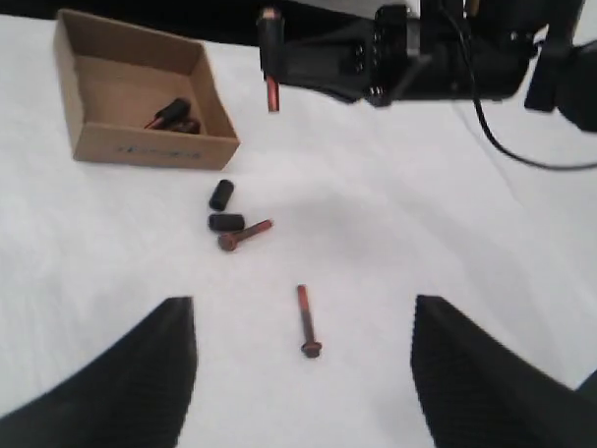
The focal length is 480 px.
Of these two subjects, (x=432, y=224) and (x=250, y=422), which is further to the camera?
(x=432, y=224)

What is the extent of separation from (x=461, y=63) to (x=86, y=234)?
325 mm

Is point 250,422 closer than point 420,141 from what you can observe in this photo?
Yes

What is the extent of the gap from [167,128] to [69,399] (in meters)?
0.467

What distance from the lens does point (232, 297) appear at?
1.493 feet

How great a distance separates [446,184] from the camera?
764 millimetres

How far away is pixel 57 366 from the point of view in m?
0.352

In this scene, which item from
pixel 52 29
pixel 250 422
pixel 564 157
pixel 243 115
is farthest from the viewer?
pixel 564 157

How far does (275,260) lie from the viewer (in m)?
0.504

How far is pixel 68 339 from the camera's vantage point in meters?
0.365

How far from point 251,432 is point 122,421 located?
34.9 cm

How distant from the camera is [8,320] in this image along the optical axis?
351mm

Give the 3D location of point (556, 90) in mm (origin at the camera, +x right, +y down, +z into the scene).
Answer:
(185, -96, 348)

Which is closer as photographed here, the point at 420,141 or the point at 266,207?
the point at 266,207

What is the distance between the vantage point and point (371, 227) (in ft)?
2.010

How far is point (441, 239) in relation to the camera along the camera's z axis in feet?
2.221

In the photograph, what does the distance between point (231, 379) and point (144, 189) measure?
0.643ft

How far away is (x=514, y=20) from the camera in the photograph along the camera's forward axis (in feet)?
1.071

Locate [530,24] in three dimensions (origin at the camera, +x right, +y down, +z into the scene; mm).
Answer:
(157, -136, 326)

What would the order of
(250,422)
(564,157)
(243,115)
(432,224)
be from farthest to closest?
(564,157), (432,224), (243,115), (250,422)

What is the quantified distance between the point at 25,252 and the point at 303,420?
26.5 cm

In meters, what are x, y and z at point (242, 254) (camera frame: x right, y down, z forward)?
(-0.056, 0.031, 0.487)

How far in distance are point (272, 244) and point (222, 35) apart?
35.0 cm
